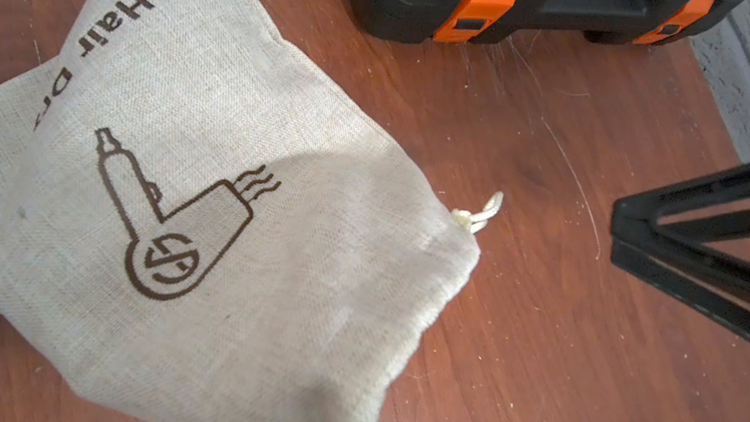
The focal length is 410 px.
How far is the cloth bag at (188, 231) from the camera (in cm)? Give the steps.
True size ≈ 15.0 cm
Edges: (57, 367), (333, 83)
Apparent size = √((333 − 57)² + (367 − 83)²) = 396 px
Distance = focal length × true size ÷ apparent size = 410 × 15.0 ÷ 396 = 15.5 cm
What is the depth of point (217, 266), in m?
0.136
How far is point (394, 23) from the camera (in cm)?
26.9
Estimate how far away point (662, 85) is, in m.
0.421
